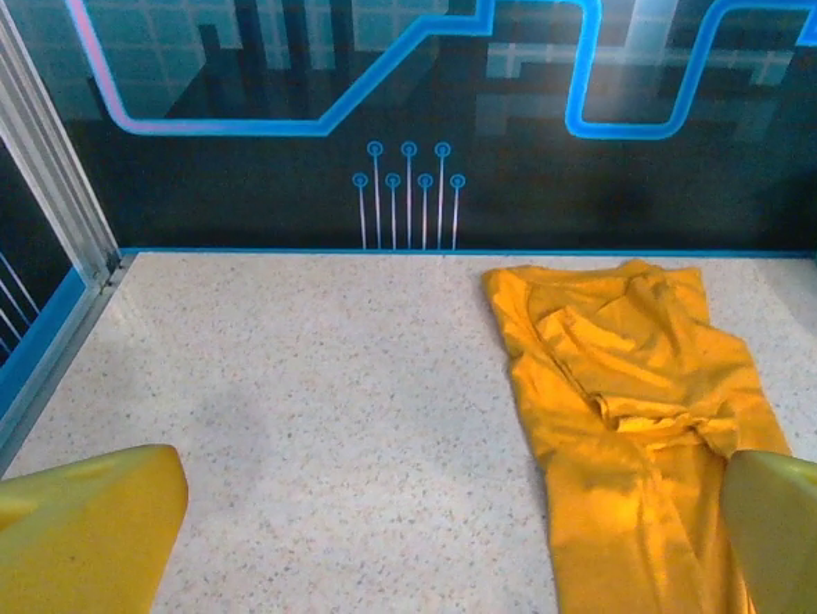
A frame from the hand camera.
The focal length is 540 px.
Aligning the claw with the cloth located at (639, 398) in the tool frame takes 169 mm to the right and 242 mm down.
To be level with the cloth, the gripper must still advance 319 mm.
